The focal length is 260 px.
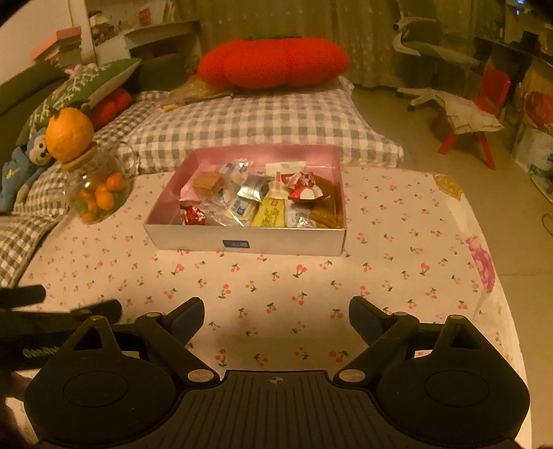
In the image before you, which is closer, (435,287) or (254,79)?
(435,287)

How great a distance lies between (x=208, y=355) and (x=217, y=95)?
57.3 cm

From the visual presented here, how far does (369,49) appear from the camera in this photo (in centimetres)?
147.5

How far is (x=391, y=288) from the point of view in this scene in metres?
0.268

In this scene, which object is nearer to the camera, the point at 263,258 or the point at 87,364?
the point at 87,364

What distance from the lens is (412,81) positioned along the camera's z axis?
1546 millimetres

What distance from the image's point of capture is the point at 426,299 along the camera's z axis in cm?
25.1

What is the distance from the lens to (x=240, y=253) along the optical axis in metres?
0.319

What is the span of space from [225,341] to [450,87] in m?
2.225

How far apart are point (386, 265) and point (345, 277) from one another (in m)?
0.055

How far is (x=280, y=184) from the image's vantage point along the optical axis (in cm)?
36.7

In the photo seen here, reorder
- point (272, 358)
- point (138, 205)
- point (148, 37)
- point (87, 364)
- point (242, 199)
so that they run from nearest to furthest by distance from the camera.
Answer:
point (87, 364) < point (272, 358) < point (242, 199) < point (138, 205) < point (148, 37)

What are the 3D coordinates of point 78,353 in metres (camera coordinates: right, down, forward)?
(-0.058, 0.033, 0.053)

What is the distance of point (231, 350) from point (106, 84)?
0.818 m

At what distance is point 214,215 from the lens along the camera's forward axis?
34.1 centimetres

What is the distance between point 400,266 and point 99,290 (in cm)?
40.7

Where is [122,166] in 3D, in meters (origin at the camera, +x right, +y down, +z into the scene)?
(-0.314, -0.145, 0.442)

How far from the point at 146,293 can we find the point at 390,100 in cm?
195.5

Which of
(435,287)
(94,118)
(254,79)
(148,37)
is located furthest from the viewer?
(148,37)

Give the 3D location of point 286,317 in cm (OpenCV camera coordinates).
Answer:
(1.0, 8.2, 25.8)

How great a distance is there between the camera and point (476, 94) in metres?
1.369

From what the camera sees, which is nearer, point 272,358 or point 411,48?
point 272,358

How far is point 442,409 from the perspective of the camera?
38 millimetres
